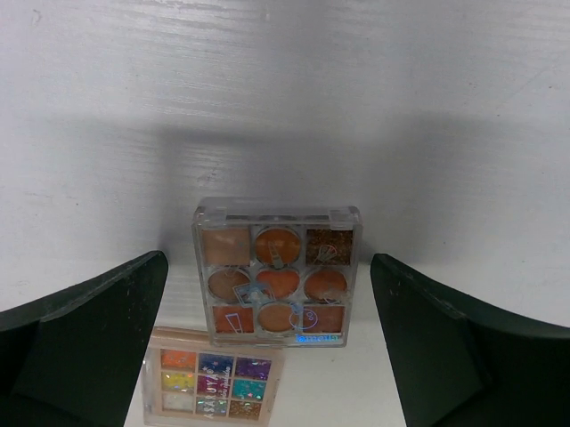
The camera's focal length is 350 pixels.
[request] is the spot at (197, 392) nearer to camera compared to the spot at (322, 272)
Yes or no?
[reply] No
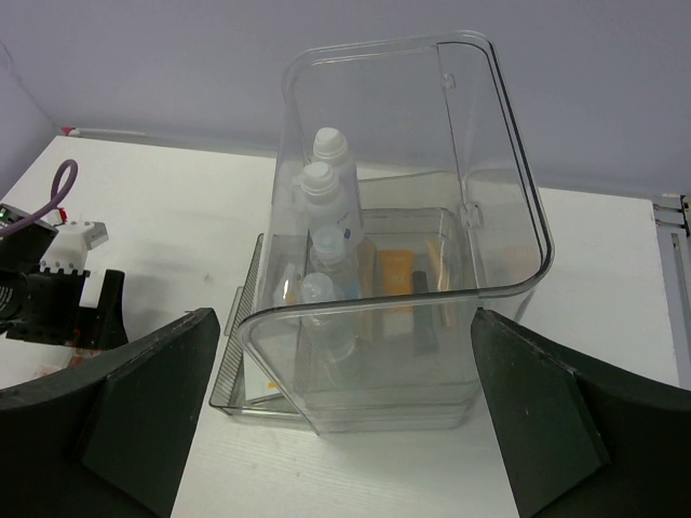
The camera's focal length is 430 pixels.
[request] is the spot at (205, 280) nearer to camera compared to the spot at (262, 316)
Yes or no?
[reply] No
